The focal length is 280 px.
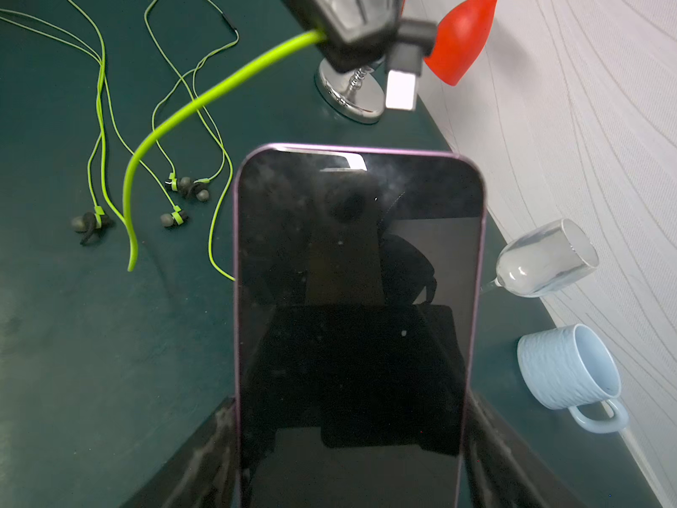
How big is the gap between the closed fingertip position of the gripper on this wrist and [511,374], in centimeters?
45.9

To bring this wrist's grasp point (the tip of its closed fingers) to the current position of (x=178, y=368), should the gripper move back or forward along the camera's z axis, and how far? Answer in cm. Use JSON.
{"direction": "forward", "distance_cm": 15.1}

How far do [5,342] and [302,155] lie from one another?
27.4 cm

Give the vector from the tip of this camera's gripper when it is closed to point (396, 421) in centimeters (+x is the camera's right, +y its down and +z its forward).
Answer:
(1.4, -0.5, -1.5)

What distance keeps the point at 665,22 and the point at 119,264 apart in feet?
2.32

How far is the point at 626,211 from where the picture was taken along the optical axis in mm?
437

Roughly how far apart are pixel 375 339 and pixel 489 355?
445mm

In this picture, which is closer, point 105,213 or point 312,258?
point 312,258

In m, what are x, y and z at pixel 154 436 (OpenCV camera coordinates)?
(-0.139, 0.128, 0.220)

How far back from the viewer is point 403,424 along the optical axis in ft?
0.27

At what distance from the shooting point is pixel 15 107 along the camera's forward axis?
277mm

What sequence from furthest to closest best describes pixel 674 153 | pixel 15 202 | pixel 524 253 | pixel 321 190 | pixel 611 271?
pixel 611 271 → pixel 674 153 → pixel 524 253 → pixel 15 202 → pixel 321 190

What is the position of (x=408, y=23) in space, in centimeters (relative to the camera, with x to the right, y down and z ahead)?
(2.1, -6.4, 8.4)

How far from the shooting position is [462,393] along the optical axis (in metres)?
0.08

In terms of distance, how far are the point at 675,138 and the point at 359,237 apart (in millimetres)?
568

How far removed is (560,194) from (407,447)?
593mm

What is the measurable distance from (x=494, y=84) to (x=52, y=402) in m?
0.75

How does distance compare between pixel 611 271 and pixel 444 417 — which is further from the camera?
pixel 611 271

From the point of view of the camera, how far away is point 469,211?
0.255ft

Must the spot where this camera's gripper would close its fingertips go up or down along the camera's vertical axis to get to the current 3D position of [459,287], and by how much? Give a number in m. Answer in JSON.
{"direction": "up", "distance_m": 0.041}

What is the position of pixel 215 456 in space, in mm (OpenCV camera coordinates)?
(-32, 49, 75)

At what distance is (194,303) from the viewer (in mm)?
275

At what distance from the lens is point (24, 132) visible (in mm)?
271

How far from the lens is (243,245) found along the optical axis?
0.08 m

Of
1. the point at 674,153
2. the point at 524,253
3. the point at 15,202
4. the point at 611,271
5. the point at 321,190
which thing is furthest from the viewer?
the point at 611,271

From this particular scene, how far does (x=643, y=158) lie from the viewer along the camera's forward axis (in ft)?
1.34
